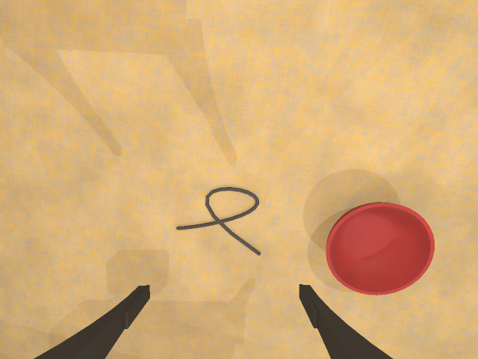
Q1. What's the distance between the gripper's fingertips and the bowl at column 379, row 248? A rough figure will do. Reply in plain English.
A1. The distance from the fingertips to the bowl at column 379, row 248 is 6 inches.

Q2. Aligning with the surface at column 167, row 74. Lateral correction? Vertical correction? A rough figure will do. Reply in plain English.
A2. To center the surface at column 167, row 74 on the tool axis, the gripper moves 2 inches to the left and 6 inches up.

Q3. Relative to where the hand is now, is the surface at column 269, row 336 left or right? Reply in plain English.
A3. To reach the surface at column 269, row 336, the hand has to go right.

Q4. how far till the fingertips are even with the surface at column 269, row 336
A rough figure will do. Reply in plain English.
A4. Along where the gripper points, the separation between its tips and the surface at column 269, row 336 is 5 inches.

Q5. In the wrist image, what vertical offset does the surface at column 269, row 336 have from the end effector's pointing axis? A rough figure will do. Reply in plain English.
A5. The TCP, moving up or down in the tool frame to center on the surface at column 269, row 336, needs to go 4 inches down.

